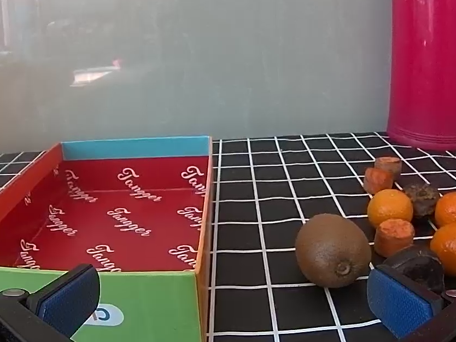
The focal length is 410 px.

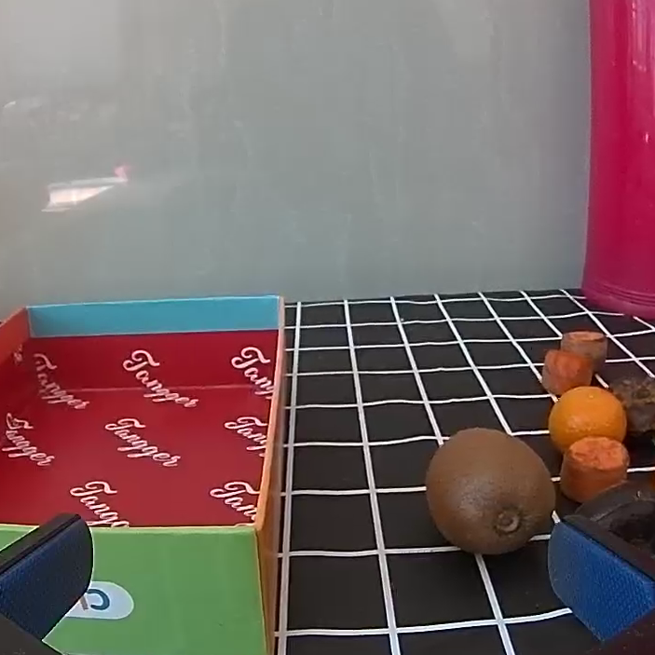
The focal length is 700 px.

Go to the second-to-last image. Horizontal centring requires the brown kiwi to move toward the left.
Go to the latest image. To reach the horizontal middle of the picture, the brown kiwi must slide left.
